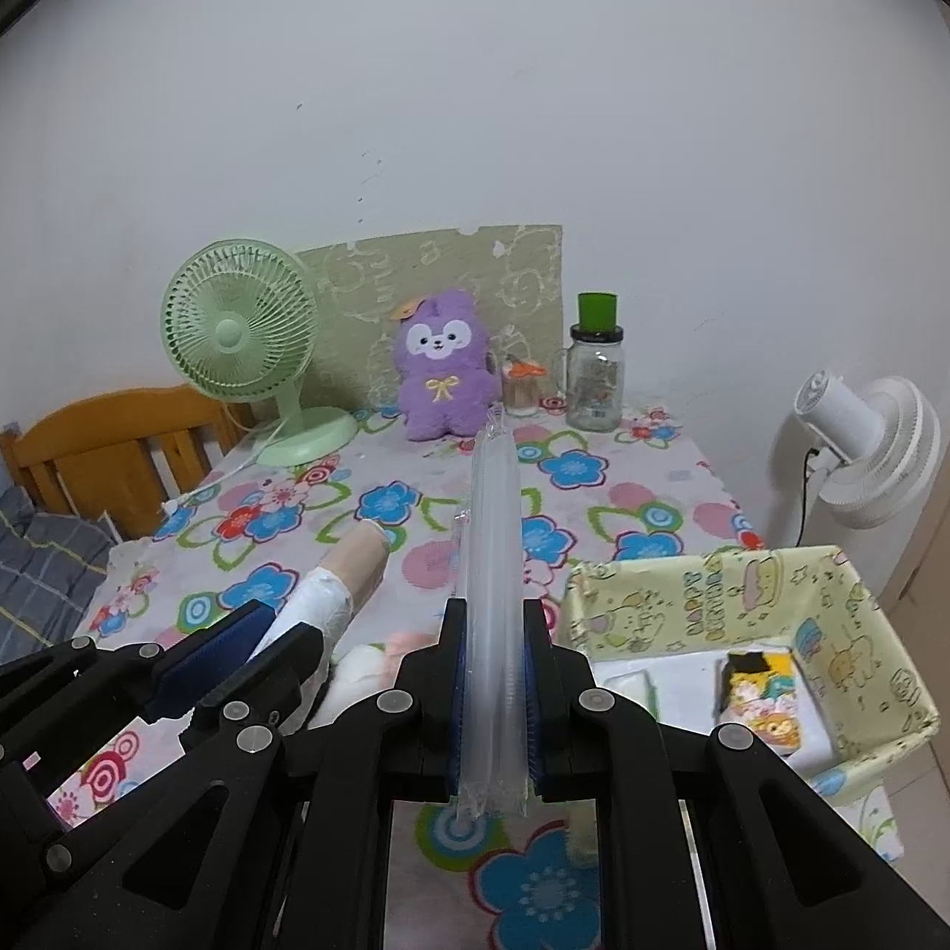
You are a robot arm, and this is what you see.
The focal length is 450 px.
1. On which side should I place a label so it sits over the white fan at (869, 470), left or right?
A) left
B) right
B)
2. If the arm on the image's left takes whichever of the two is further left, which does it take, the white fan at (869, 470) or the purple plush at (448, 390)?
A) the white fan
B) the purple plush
B)
